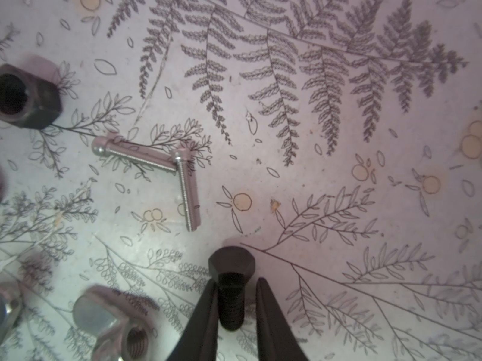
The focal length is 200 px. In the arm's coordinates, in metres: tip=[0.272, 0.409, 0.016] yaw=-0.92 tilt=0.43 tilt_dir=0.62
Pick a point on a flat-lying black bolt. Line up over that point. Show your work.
Flat-lying black bolt: at (231, 271)
Going straight down, the gripper lands at: (239, 292)
Offset right in the picture: about -0.003 m
Offset up in the picture: about 0.014 m
Picture right, in the arm's axes = (cos(yaw), sin(yaw)) = (cos(-0.92), sin(-0.92)) = (0.606, -0.796)
Picture up, in the arm's axes = (-sin(yaw), cos(yaw)) = (0.796, 0.606)
Move = offset right * picture right + offset up * picture up = -0.003 * (0.606, -0.796) + 0.014 * (0.796, 0.606) = (0.009, 0.011) m
Goal = tip + move = (0.272, 0.409) + (0.009, 0.011) = (0.281, 0.420) m
Length of the move = sqrt(0.009^2 + 0.011^2) = 0.014 m
Lined up before moving (within 0.02 m)? 0.014 < 0.02, so yes
